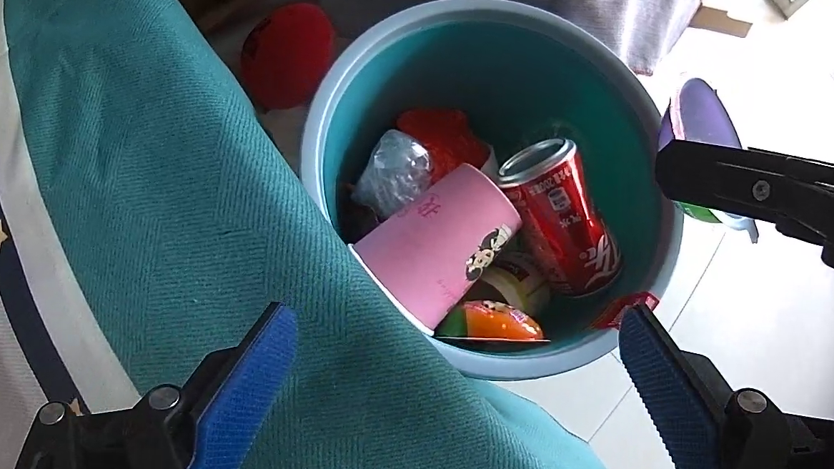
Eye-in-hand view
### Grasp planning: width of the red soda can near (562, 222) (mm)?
Best guess: 46mm.

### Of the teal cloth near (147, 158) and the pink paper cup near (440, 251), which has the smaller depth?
The teal cloth is the nearer one.

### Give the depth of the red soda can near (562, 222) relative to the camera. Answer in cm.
It's about 25.5cm away.

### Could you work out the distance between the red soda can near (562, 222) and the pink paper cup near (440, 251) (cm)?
Just about 7.6cm.

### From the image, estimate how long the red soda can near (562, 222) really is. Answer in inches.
I'd put the red soda can near (562, 222) at 4.1in.

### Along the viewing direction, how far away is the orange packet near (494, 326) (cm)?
24.1cm, roughly.

